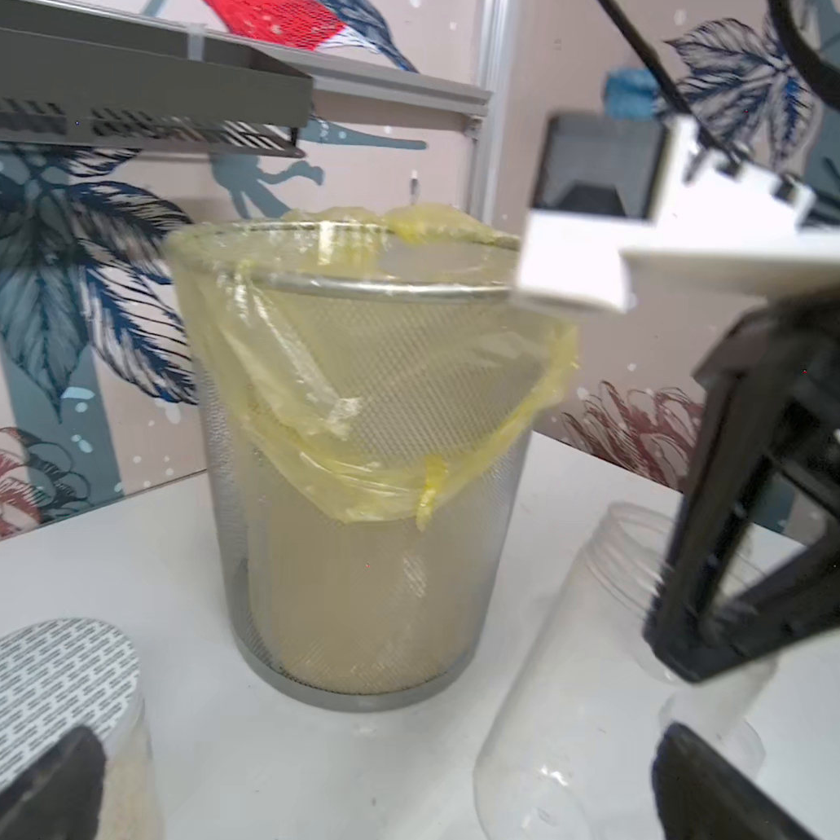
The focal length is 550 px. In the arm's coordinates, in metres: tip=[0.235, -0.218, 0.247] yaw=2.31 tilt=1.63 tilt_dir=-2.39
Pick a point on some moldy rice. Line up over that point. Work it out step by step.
Moldy rice: pixel (122, 824)
Spot straight below the gripper: below the image
Error right in the image ≈ -0.109 m
Error up in the image ≈ 0.100 m
Image right, in the arm's axes = (cos(yaw), sin(yaw)) = (cos(2.31), sin(2.31)) = (-0.674, 0.739)
Image up, in the arm's axes = (-sin(yaw), cos(yaw)) = (-0.739, -0.674)
Move = error right × image right + error up × image up = -0.109 × (-0.674, 0.739) + 0.100 × (-0.739, -0.674) = (0.000, -0.148) m
Goal = tip + move = (0.235, -0.218) + (0.000, -0.148) = (0.235, -0.366) m
Distance to move = √(0.000² + (-0.148)²) = 0.148 m
Lined up to begin with (within 0.02 m)? 0.148 ≥ 0.02, so no
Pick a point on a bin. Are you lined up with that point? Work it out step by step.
Bin: pixel (440, 604)
Spot straight below the gripper: below the image
Error right in the image ≈ 0.051 m
Error up in the image ≈ 0.222 m
Image right, in the arm's axes = (cos(yaw), sin(yaw)) = (cos(2.31), sin(2.31)) = (-0.674, 0.739)
Image up, in the arm's axes = (-sin(yaw), cos(yaw)) = (-0.739, -0.674)
Move = error right × image right + error up × image up = 0.051 × (-0.674, 0.739) + 0.222 × (-0.739, -0.674) = (-0.198, -0.112) m
Goal = tip + move = (0.235, -0.218) + (-0.198, -0.112) = (0.037, -0.330) m
Distance to move = √((-0.198)² + (-0.112)²) = 0.227 m
Lined up (within 0.02 m)? 0.227 ≥ 0.02, so no
